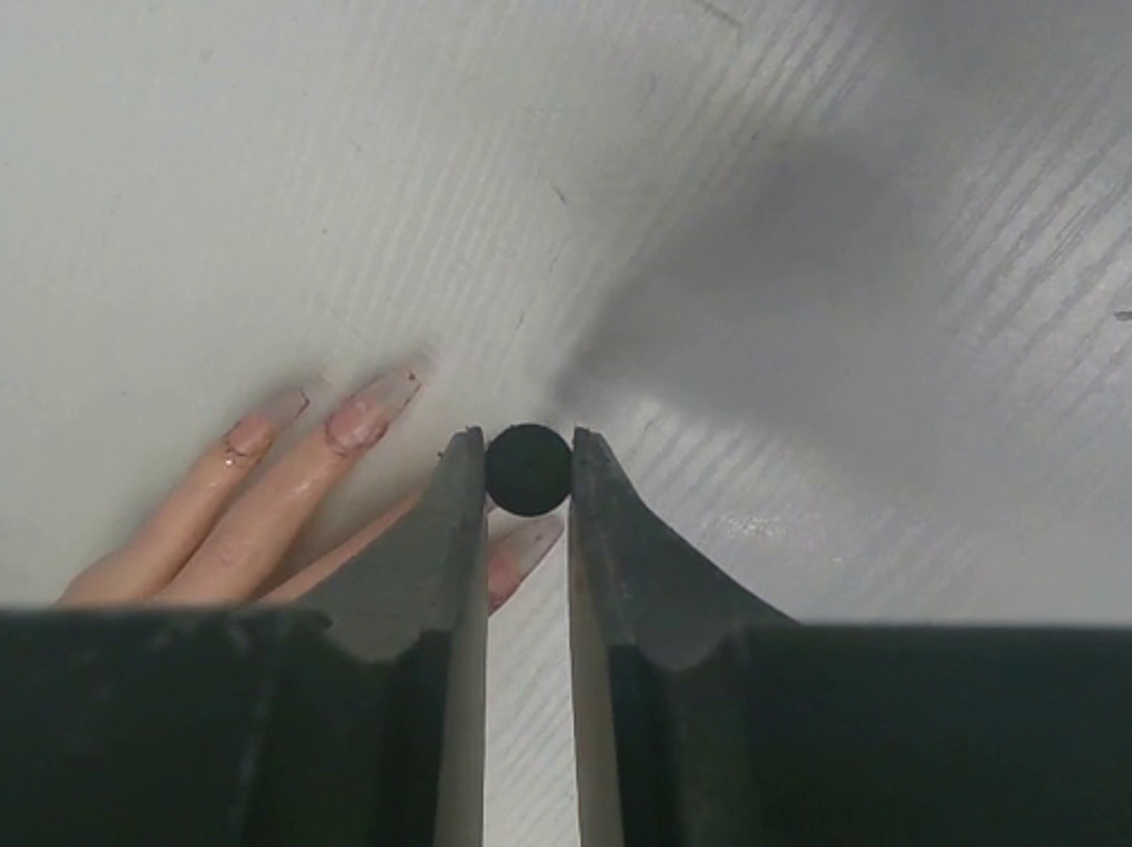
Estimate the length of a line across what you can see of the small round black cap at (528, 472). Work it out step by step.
Physical size ≈ 1.5 cm
Edges: (528, 423), (528, 516)
Size in pixels = 516 − 423 = 93 px
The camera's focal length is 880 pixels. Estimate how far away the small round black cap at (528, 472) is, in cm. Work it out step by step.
Distance = focal length × physical size ÷ size in pixels = 880 × 1.5 ÷ 93 = 14.2 cm
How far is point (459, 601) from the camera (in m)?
0.081
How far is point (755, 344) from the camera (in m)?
0.165
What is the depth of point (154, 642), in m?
0.034
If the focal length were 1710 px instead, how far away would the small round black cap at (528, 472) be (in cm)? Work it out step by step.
Distance = focal length × physical size ÷ size in pixels = 1710 × 1.5 ÷ 93 = 27.6 cm
